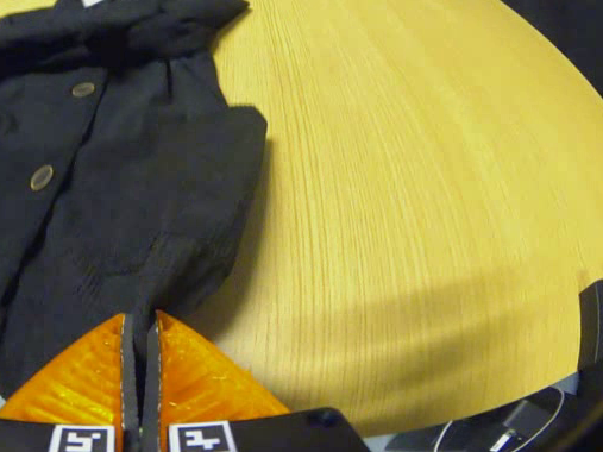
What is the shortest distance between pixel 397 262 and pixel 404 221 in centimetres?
3.5

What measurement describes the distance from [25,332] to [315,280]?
17.0cm

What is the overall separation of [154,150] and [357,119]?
17.5 centimetres

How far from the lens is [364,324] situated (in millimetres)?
221

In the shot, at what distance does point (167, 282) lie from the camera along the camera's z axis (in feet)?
0.522

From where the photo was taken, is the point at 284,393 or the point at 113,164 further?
the point at 113,164

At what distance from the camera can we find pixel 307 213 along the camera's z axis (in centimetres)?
26.2

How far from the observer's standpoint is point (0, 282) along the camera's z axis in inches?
7.15

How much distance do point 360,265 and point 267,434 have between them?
0.568 feet

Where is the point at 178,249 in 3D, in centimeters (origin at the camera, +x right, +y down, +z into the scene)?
(-5.5, 1.2, 17.1)

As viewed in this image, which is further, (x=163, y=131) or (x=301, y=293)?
(x=163, y=131)

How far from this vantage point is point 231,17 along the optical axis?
41.4cm

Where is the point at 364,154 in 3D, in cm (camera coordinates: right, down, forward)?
(5.2, -6.0, 30.1)

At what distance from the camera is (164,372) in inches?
4.10

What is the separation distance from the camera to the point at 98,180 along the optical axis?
9.35 inches

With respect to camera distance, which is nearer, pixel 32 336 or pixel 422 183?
pixel 32 336

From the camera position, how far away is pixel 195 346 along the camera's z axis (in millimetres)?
123

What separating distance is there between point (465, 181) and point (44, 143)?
0.345 metres

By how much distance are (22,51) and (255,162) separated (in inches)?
10.88

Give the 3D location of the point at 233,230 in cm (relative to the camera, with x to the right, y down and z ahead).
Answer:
(-3.5, 0.2, 20.1)

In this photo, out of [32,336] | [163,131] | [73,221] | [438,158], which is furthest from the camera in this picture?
[438,158]

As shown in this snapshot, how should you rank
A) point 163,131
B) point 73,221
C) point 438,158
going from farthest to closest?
point 438,158 → point 163,131 → point 73,221

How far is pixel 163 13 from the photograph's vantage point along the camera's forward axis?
0.320 metres
